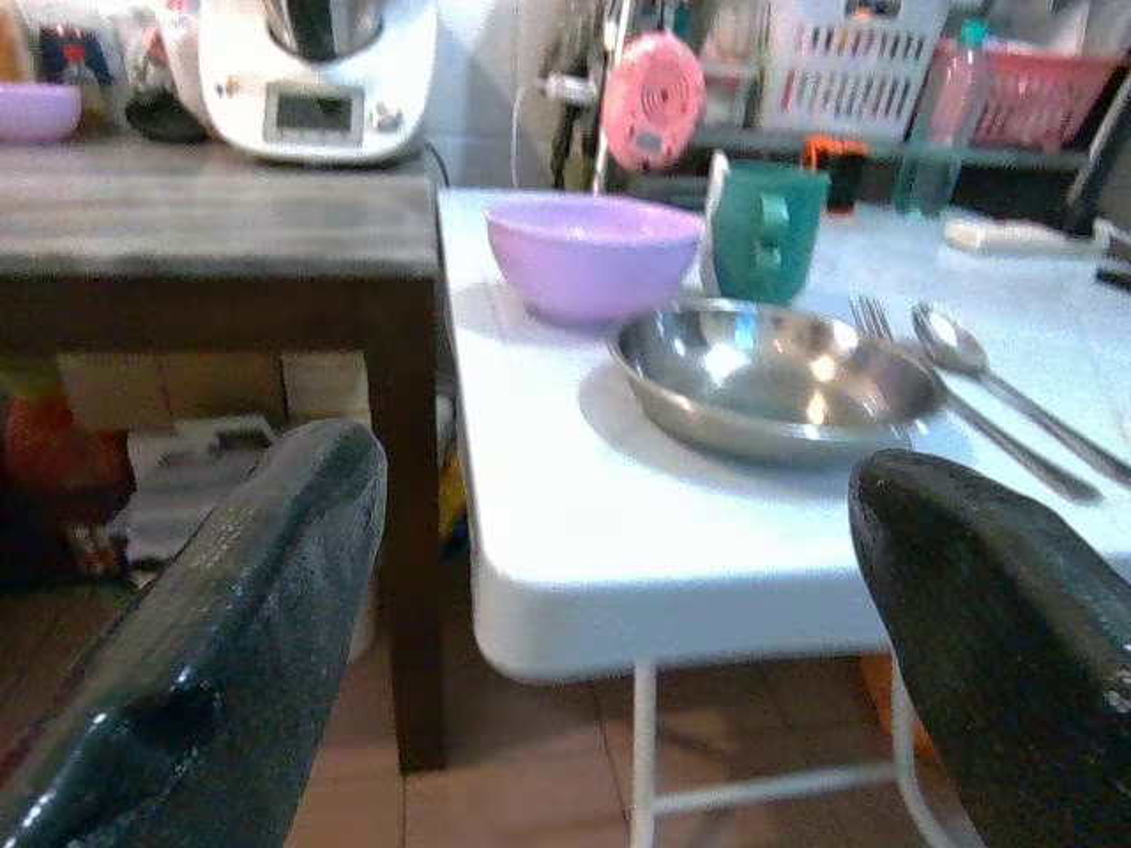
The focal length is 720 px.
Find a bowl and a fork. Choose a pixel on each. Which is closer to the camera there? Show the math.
Bowl: at (587, 257), depth ≈ 40.6 cm
Fork: at (870, 313), depth ≈ 53.2 cm
Compare the depths: 40.6 < 53.2
Closer to the camera: bowl
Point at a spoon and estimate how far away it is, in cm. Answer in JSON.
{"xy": [951, 345], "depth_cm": 44.0}
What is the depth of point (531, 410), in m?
0.349
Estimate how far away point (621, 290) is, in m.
0.423
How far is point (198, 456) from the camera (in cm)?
106.1
